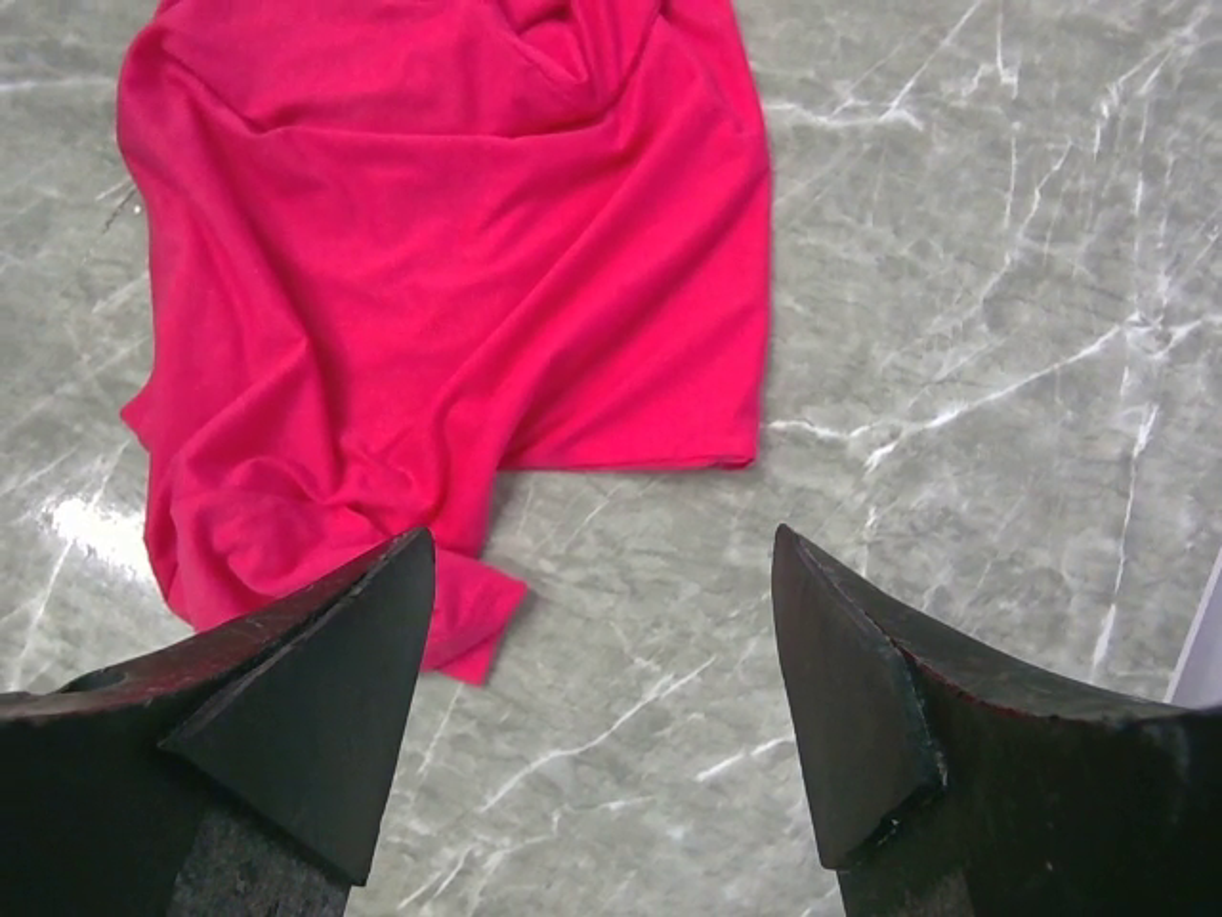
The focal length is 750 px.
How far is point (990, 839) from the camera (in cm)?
6.3
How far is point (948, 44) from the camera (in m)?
0.430
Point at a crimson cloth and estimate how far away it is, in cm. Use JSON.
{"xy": [461, 230], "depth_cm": 39.0}
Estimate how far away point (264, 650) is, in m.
0.086
